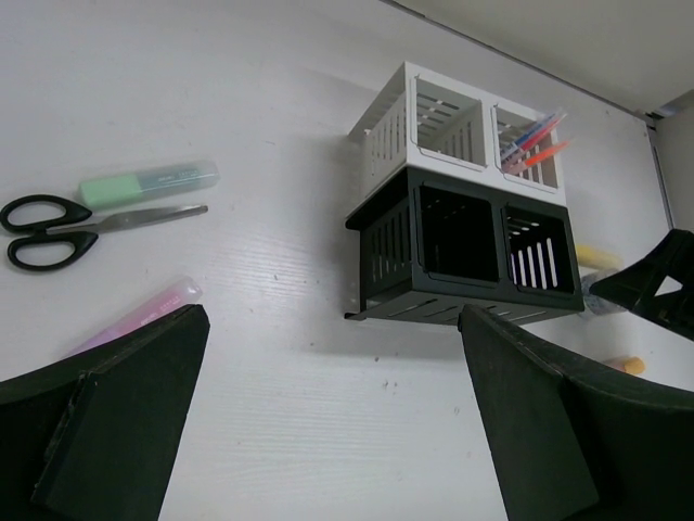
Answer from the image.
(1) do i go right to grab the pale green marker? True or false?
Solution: False.
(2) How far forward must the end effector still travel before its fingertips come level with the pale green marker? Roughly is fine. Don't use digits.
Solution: Two hundred three millimetres.
